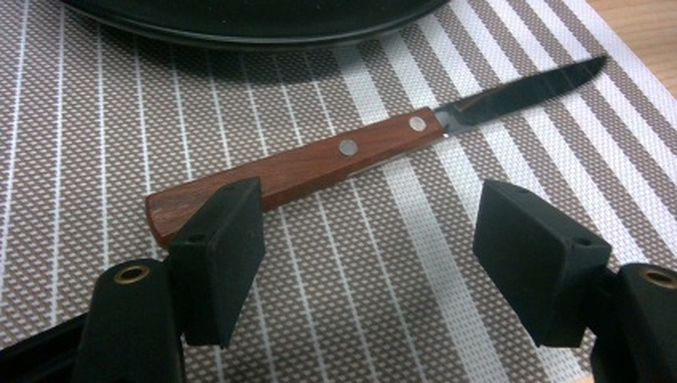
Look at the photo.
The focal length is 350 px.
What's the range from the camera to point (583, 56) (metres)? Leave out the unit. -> 0.166
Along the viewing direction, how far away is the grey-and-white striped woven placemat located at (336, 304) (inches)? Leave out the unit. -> 3.9
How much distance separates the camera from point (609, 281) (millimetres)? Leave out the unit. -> 65
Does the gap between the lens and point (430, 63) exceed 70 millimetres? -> Yes.
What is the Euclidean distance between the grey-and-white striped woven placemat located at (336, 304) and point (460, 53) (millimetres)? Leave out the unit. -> 124
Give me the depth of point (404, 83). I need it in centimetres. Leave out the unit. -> 14.3
